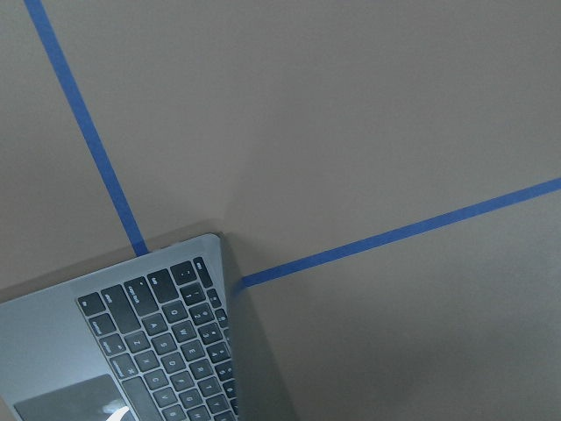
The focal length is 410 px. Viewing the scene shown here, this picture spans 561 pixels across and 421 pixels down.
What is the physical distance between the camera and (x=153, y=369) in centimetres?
33.2

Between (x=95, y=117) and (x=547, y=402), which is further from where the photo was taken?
(x=547, y=402)

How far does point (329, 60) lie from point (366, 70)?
29 mm

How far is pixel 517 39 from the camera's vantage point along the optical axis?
0.298 meters

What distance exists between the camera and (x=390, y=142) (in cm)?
31.1

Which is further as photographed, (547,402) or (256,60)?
(547,402)

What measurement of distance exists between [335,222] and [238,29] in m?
0.159

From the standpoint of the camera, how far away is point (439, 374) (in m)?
0.378

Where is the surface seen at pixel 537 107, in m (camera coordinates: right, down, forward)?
(0.199, -0.081, 0.314)

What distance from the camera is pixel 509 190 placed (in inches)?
13.05

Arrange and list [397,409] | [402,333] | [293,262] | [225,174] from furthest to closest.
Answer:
1. [397,409]
2. [402,333]
3. [293,262]
4. [225,174]

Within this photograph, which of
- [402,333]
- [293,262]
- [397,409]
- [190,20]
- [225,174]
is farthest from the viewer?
[397,409]

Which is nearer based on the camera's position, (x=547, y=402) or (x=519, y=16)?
(x=519, y=16)

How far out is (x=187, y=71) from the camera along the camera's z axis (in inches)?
11.20

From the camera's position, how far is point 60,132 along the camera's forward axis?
0.289 m

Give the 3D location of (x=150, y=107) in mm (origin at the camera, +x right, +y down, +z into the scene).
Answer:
(-92, -74, 289)

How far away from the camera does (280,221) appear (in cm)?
32.2

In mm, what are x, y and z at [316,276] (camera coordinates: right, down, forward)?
(30, 54, 338)

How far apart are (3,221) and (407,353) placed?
349 millimetres

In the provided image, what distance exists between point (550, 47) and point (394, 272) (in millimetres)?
207

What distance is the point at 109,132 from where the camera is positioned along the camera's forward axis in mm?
292

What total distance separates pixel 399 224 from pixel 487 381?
0.188m

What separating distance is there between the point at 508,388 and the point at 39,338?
1.379 ft
